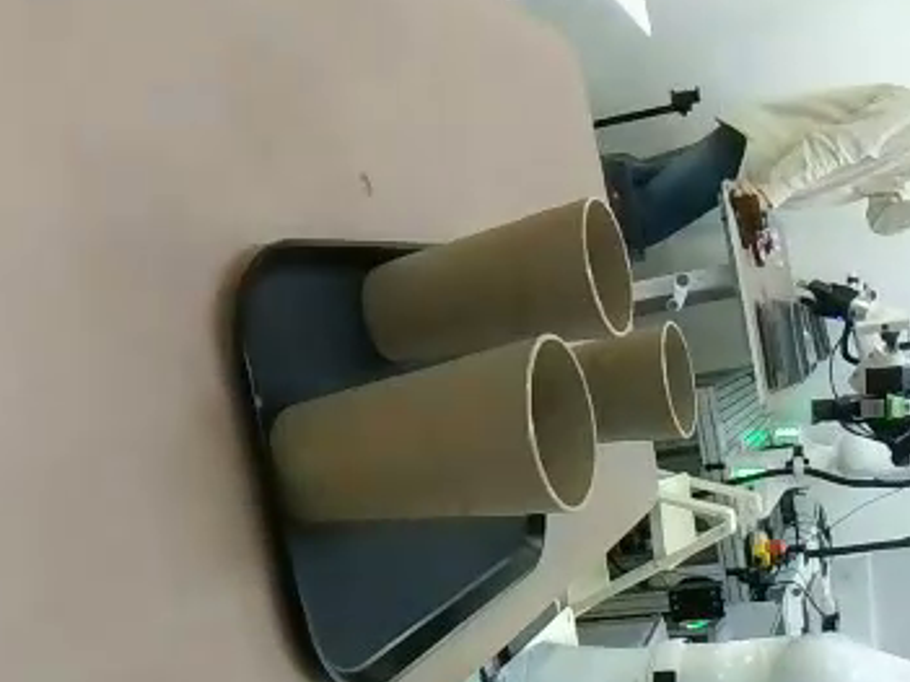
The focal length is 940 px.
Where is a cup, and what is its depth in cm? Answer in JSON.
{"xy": [530, 276], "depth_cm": 51.6}
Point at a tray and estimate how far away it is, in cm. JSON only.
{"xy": [374, 592], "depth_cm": 55.7}
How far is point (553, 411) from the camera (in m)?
0.472
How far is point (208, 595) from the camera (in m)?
0.419
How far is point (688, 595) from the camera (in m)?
2.250
